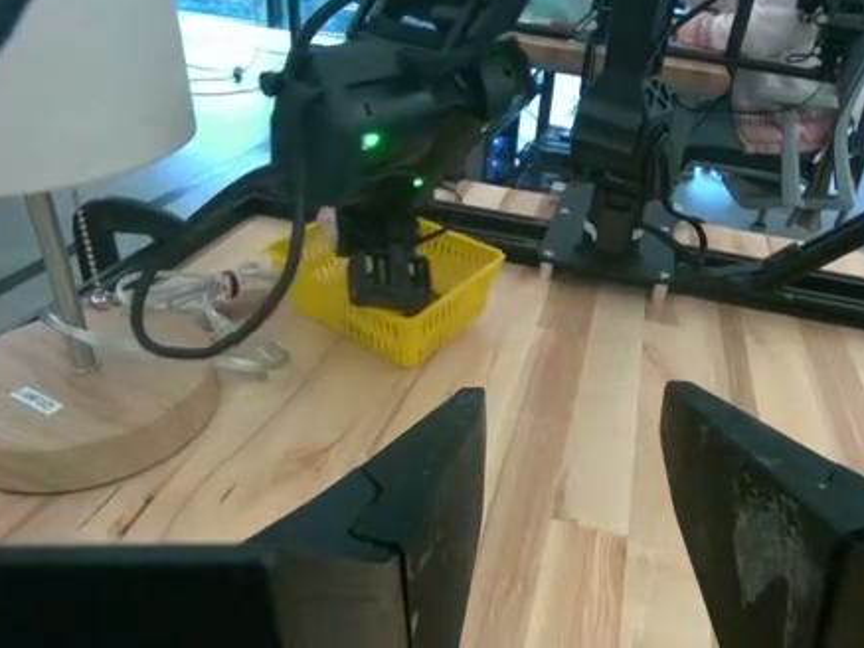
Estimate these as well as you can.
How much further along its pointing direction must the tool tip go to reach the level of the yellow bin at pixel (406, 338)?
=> It's 31.9 centimeters.
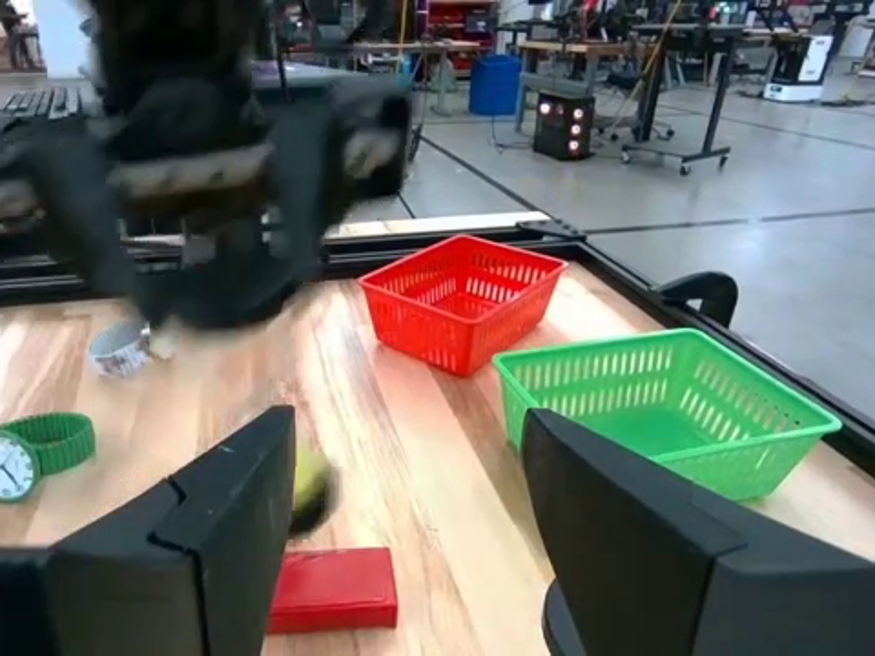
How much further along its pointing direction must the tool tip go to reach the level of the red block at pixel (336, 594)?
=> It's 11.4 centimeters.
